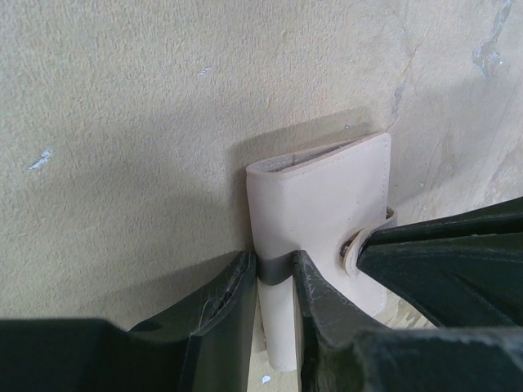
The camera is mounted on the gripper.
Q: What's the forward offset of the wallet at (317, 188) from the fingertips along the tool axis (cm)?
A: 1.7
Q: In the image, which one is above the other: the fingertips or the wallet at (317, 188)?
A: the wallet at (317, 188)
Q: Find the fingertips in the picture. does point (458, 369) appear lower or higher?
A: lower
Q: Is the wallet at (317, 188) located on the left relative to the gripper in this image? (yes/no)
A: no
